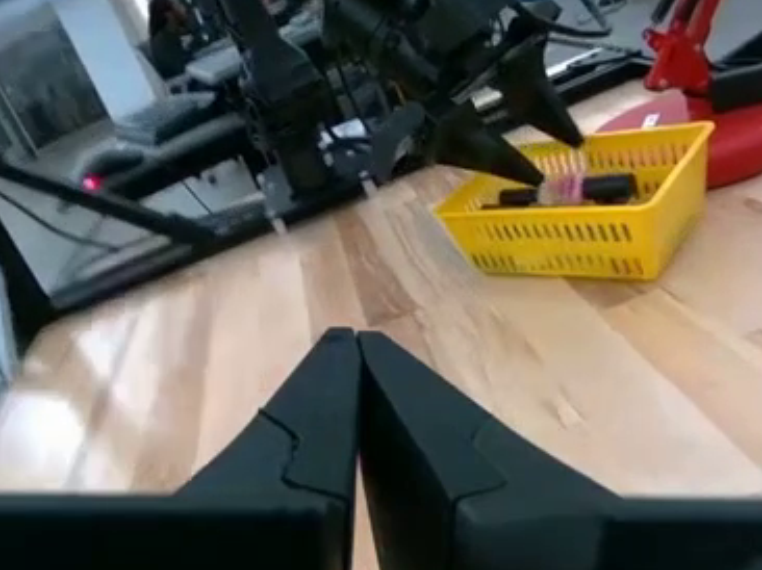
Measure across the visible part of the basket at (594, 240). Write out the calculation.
Physical span ≈ 16.0 cm
Opposite edges: (446, 227), (702, 198)
Span in pixels = √((702 − 446)² + (227 − 198)²) = 258 px
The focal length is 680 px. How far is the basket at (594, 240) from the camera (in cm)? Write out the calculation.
Depth = focal length × physical span / span in pixels = 680 × 16.0 / 258 = 42.2 cm
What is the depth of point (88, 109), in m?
4.537
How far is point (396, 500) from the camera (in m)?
0.077
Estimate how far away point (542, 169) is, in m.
0.520
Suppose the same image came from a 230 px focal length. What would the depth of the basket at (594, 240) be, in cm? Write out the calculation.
Depth = focal length × physical span / span in pixels = 230 × 16.0 / 258 = 14.3 cm
